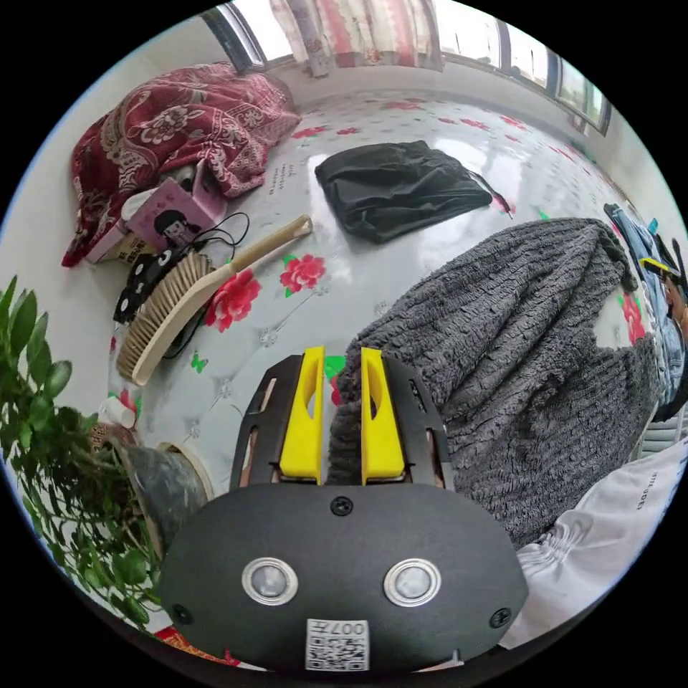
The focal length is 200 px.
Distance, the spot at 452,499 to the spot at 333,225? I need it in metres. 0.44
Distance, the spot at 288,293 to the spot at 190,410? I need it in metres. 0.32
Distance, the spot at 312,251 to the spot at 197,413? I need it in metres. 0.40
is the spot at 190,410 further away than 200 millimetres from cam Yes
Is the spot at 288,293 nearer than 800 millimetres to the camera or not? Yes
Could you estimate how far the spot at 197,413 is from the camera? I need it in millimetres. 327
